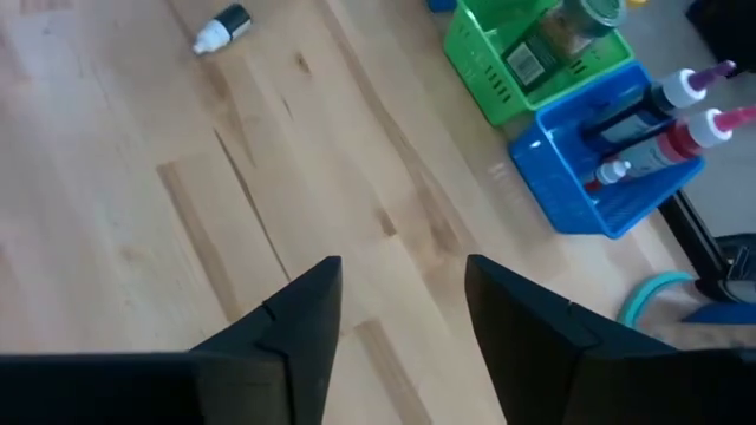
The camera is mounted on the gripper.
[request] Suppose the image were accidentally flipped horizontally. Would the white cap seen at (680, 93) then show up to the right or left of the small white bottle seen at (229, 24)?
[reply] Left.
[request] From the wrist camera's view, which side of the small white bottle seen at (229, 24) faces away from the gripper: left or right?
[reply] Left.
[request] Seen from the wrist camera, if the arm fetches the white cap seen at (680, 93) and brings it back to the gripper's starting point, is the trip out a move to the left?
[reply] No.
